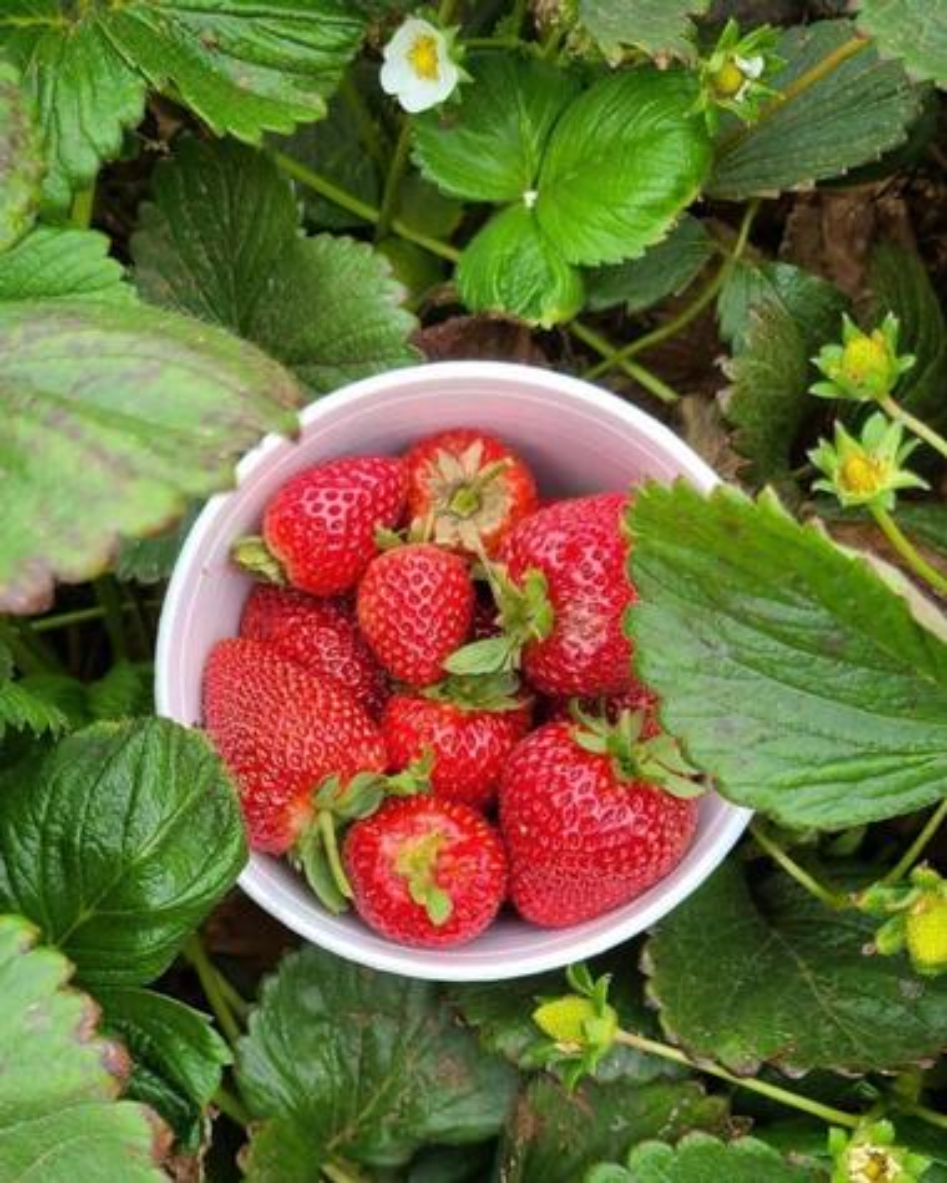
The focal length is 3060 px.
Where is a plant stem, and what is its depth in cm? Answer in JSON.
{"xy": [741, 1079], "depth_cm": 66.9}
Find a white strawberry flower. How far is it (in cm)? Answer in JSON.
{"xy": [419, 65], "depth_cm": 68.6}
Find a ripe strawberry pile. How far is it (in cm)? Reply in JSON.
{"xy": [444, 698], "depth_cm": 66.3}
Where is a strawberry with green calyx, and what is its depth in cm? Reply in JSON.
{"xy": [297, 755], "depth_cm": 65.4}
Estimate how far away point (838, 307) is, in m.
0.72
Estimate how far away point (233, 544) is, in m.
0.67
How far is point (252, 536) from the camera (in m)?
0.67
